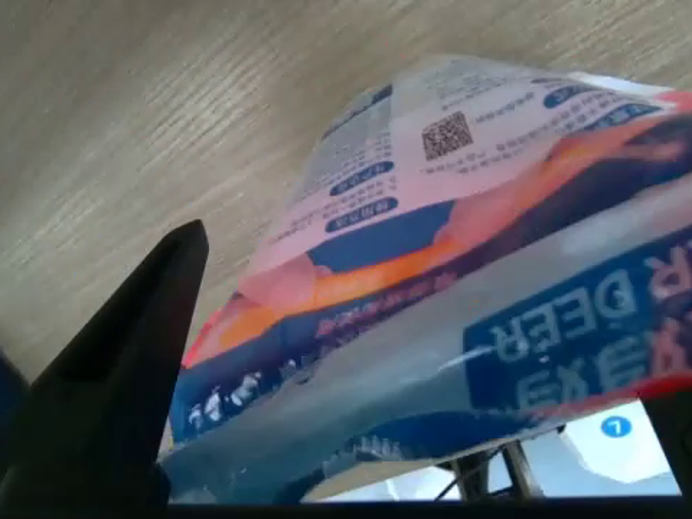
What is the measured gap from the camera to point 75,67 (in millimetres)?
256

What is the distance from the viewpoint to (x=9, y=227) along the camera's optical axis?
312mm

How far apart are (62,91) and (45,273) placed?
0.409 feet

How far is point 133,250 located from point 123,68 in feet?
0.344

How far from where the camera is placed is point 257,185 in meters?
0.254

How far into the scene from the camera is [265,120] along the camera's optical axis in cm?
23.9

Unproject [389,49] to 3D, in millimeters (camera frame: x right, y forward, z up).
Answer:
(20, 212, 95)

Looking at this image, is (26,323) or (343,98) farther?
(26,323)

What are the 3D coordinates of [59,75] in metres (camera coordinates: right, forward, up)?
(-0.158, 0.261, 0.102)

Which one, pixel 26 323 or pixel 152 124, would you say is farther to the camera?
pixel 26 323

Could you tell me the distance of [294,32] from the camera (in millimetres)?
220

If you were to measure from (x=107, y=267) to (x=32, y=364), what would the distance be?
121mm

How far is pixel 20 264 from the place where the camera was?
0.322m

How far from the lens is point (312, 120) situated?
0.765 ft

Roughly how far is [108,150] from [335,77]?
14.1 centimetres

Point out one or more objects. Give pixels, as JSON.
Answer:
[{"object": "snack bag", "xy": [512, 289]}]

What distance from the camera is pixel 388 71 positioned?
0.216 meters
